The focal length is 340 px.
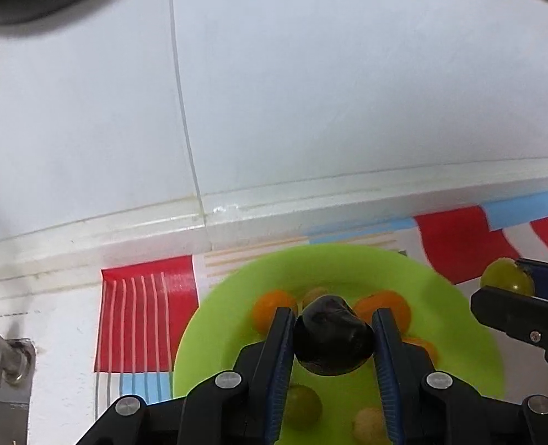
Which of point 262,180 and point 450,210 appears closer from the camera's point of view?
point 262,180

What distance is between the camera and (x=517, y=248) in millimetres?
278

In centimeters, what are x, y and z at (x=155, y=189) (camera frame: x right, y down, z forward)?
(-9.6, -2.7, 25.9)

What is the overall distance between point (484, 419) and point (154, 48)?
9.54 inches

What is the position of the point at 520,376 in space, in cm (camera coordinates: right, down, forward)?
(17.6, 11.6, 18.0)

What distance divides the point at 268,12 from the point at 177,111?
90 mm

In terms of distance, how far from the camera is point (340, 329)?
10.2 centimetres

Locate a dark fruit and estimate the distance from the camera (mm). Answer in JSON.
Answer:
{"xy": [333, 335], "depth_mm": 102}

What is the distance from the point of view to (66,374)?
21.5 cm

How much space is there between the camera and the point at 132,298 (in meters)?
0.253

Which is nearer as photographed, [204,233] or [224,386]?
[224,386]

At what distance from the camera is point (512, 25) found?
200mm

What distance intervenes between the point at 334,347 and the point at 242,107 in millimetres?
181

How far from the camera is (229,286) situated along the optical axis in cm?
25.0

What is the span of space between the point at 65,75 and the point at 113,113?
4.8 centimetres

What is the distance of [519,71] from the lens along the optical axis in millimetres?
232

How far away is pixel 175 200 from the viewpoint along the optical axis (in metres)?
0.270

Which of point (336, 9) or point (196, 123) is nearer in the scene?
point (336, 9)
